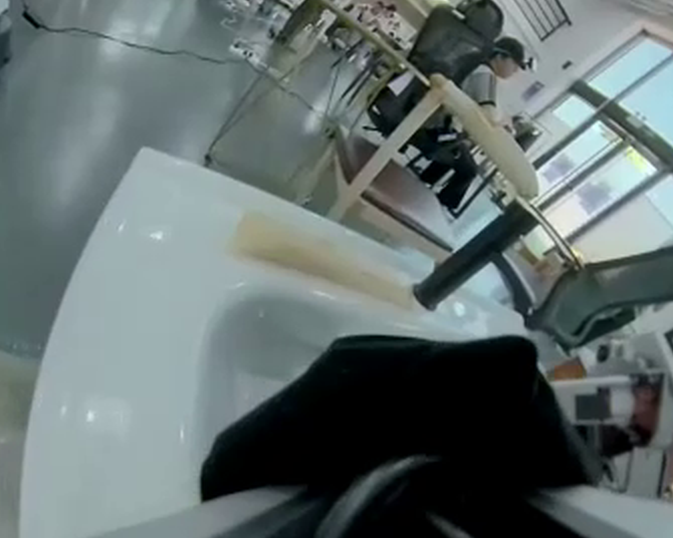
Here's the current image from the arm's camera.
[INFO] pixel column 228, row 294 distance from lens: 24.1 centimeters.
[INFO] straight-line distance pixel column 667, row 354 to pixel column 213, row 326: 33.3 centimeters.
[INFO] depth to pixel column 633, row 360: 15.8 centimeters.
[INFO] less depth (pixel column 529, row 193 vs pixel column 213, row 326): Pixel column 213, row 326.
